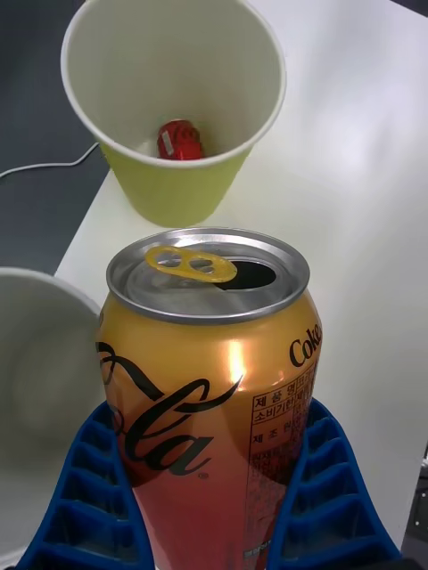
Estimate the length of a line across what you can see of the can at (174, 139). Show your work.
True size ~ 6.1 cm
Edge pixels: (158, 139), (199, 139)
Size in the image = 199 - 158 = 41 px
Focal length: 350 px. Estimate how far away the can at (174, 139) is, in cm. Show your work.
Depth = focal length * true size / size in the image = 350 * 6.1 / 41 = 52.1 cm
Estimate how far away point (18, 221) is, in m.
1.284
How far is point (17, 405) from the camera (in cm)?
43.3
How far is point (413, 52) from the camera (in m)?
0.662
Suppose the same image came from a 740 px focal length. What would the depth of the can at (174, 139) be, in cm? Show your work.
Depth = focal length * true size / size in the image = 740 * 6.1 / 41 = 110.1 cm
